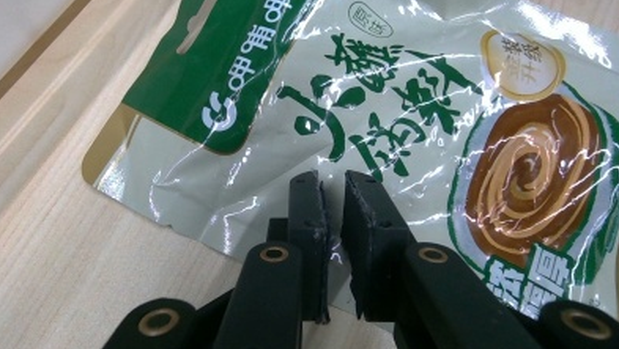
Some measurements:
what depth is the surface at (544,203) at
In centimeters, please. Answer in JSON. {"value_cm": 11.0}
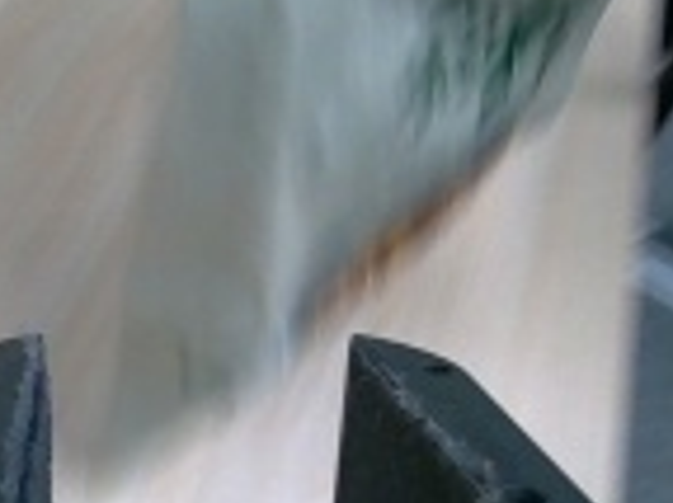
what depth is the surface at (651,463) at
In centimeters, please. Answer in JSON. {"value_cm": 124.3}
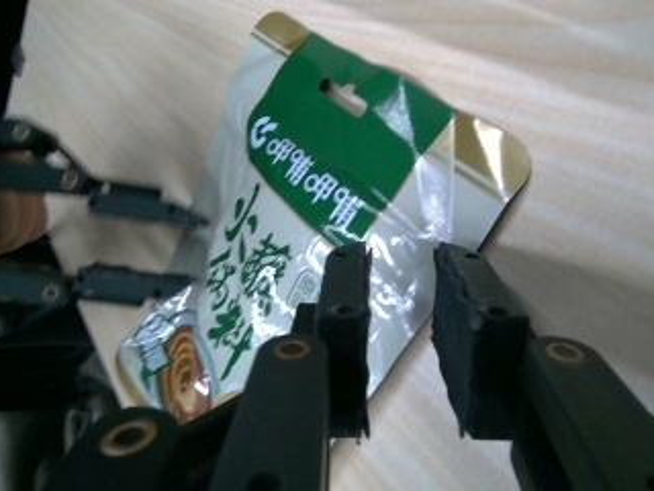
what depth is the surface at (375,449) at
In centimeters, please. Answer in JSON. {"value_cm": 12.5}
